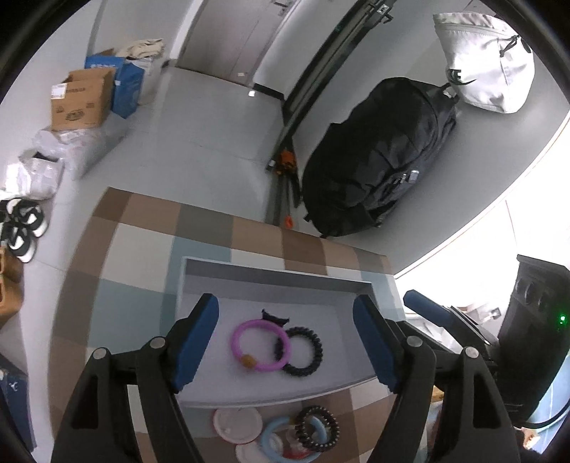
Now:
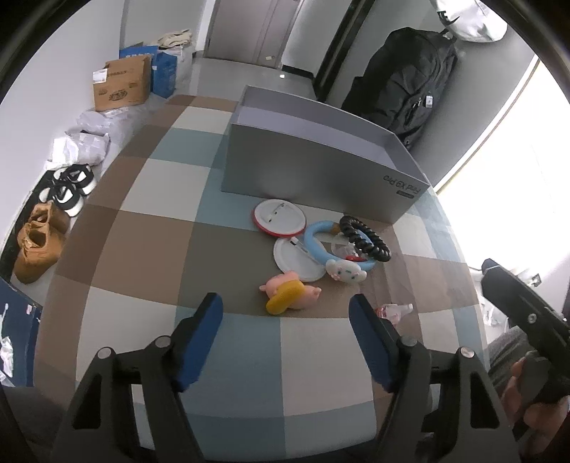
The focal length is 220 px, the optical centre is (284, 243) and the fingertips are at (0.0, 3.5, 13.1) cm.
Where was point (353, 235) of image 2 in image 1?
[306, 437]
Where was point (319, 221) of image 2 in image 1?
[275, 415]
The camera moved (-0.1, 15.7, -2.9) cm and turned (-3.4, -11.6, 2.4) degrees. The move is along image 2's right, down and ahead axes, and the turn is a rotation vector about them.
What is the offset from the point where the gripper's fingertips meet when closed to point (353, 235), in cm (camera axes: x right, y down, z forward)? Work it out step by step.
In image 1: (306, 437)
Lens distortion: too large to triangulate
Estimated depth ≈ 15.3 cm
Right of the camera ≈ 5.0 cm
Down from the camera ≈ -0.6 cm
Offset = (right, down, depth) - fingertips = (5.0, -0.6, 15.3) - (0.0, 3.5, 13.1) = (5.0, -4.1, 2.2) cm
Between the fingers? no
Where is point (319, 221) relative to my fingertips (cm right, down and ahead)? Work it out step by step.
In image 1: (275, 415)
Lens distortion: too large to triangulate
Estimated depth ≈ 17.6 cm
Right of the camera = (x - centre x) · depth / focal length = (319 - 284) · 17.6 / 220 = 2.8 cm
Down from the camera = (y - centre y) · depth / focal length = (221 - 243) · 17.6 / 220 = -1.8 cm
Offset = (right, down, depth) - fingertips = (2.8, -1.8, 17.6) - (0.0, 3.5, 13.1) = (2.8, -5.3, 4.5) cm
Between the fingers? no
